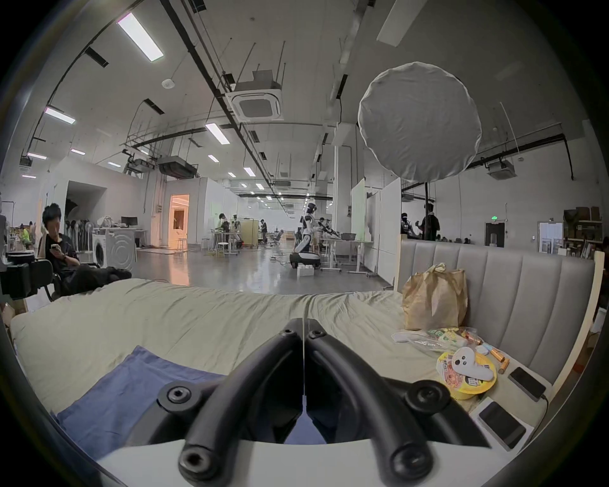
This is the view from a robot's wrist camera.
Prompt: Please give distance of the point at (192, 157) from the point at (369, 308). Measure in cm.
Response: Best guess: 818.3cm.

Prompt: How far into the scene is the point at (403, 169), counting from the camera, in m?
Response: Roughly 1.078m from the viewpoint.

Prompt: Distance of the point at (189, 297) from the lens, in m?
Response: It's about 0.823m away.

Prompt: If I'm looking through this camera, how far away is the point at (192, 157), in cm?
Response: Roughly 599.1cm.

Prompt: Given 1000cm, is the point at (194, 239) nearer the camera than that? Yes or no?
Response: Yes

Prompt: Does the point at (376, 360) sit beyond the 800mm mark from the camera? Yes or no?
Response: No

